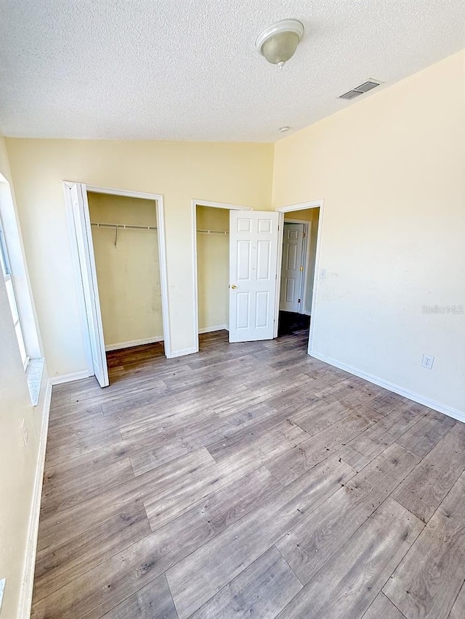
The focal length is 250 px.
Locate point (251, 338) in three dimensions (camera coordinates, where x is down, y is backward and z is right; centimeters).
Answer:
(49, -424, 32)

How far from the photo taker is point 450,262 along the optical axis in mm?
2250

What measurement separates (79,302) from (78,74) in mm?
2018

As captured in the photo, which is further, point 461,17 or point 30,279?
point 30,279

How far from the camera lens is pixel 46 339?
9.06 feet

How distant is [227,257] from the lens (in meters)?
4.67

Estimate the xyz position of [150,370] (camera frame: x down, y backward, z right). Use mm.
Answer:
(774, -3225, -1037)

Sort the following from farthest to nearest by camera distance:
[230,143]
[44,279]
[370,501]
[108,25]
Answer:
[230,143] → [44,279] → [370,501] → [108,25]

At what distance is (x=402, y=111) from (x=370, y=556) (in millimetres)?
3445

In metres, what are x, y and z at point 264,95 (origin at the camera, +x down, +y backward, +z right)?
(-1.92, -2.27, 0.29)

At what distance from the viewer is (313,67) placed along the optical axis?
6.47 feet

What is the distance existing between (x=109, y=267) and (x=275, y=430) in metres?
3.09

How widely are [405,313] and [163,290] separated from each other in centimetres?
283

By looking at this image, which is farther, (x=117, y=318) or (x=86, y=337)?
(x=117, y=318)

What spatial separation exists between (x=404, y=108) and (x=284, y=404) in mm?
3048

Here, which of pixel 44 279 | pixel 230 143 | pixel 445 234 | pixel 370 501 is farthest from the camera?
pixel 230 143

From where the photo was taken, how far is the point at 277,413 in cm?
238

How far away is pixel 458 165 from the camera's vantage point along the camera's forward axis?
213cm

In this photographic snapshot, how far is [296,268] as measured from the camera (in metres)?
5.97

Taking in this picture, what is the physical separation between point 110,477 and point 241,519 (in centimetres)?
92

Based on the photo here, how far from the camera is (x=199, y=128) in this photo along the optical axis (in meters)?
2.78

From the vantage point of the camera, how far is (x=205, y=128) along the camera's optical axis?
2.83 meters

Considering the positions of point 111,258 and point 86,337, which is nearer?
point 86,337
